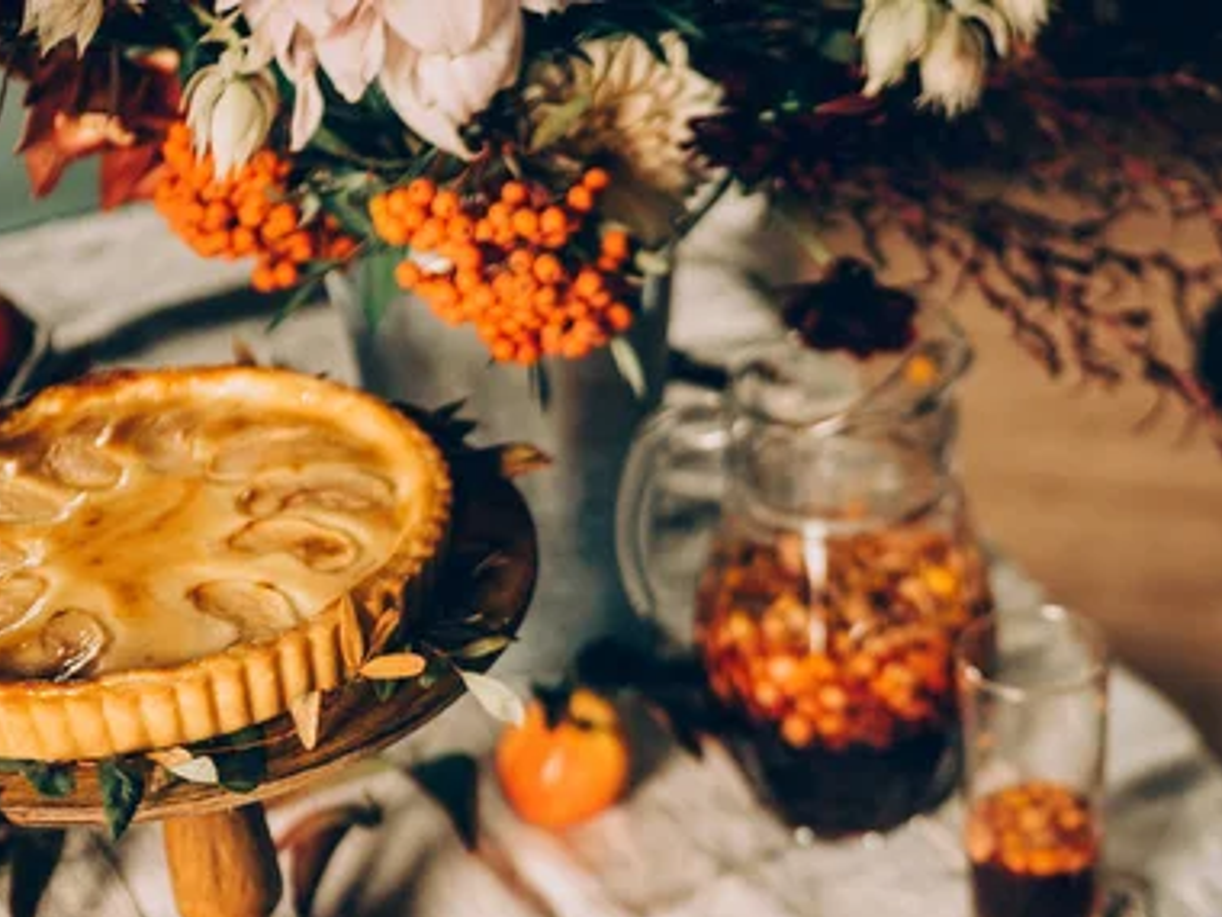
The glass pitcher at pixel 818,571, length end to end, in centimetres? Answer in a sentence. The physical length of the glass pitcher at pixel 818,571 comes to roughly 20.5 cm.
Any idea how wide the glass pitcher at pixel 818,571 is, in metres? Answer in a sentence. The true width of the glass pitcher at pixel 818,571 is 0.146 m.
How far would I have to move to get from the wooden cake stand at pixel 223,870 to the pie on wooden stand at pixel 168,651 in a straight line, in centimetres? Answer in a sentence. The estimated distance from the pie on wooden stand at pixel 168,651 to the wooden cake stand at pixel 223,870 is 12.0 cm.
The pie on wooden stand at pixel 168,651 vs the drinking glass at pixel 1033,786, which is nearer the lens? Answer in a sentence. Between the pie on wooden stand at pixel 168,651 and the drinking glass at pixel 1033,786, the one that comes first in depth is the pie on wooden stand.
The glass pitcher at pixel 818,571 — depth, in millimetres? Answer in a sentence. The distance between the lens and the glass pitcher at pixel 818,571 is 1176 mm.
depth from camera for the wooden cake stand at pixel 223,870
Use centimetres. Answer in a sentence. The camera is separated from the wooden cake stand at pixel 223,870 by 106.2 cm.
